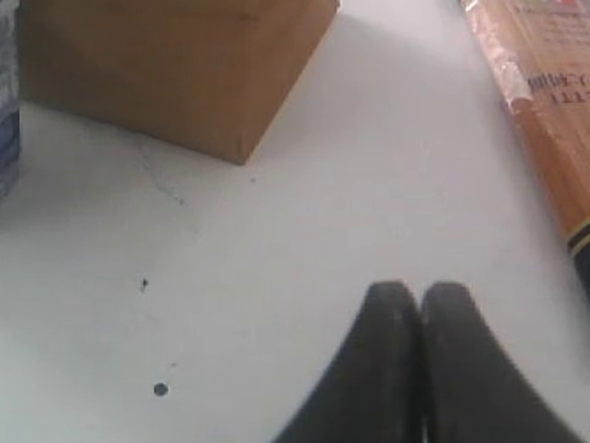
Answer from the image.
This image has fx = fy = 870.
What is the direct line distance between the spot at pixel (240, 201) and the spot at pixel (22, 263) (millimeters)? 82 mm
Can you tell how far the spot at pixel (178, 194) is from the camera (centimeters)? 35.0 cm
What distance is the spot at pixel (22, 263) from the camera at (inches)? 12.5 in
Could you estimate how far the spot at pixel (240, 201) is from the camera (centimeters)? 35.3 cm
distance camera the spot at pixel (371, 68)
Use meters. 0.433 m
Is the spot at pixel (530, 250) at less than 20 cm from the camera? Nope
